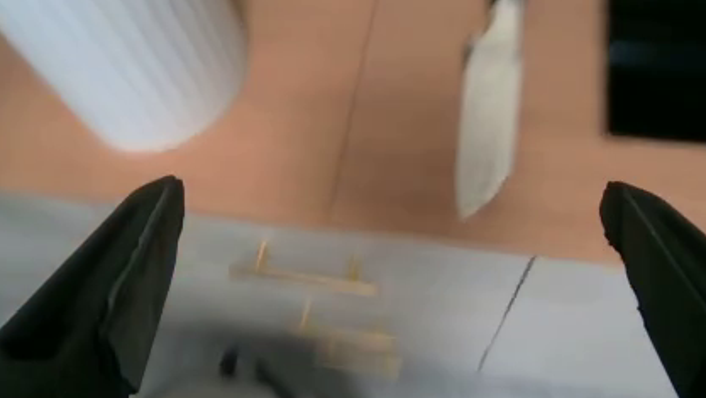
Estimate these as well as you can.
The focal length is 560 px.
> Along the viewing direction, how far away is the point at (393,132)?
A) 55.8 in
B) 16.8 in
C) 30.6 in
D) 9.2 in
B
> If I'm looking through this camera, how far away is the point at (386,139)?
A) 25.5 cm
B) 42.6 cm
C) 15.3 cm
B
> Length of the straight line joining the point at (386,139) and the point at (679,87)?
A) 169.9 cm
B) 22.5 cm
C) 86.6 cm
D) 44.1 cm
B
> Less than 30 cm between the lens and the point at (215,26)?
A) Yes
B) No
B
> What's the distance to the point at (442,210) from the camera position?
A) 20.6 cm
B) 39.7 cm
B
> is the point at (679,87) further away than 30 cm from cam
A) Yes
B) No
A
